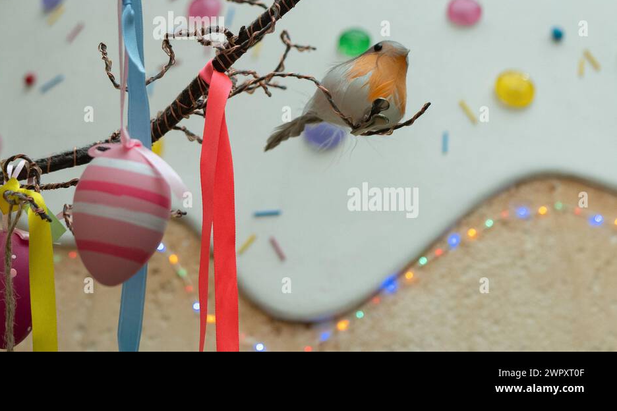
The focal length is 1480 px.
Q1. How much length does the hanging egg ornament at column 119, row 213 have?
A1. 56 millimeters.

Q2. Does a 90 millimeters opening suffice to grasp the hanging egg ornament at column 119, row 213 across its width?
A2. Yep.

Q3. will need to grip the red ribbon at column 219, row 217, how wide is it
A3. 14 millimeters.

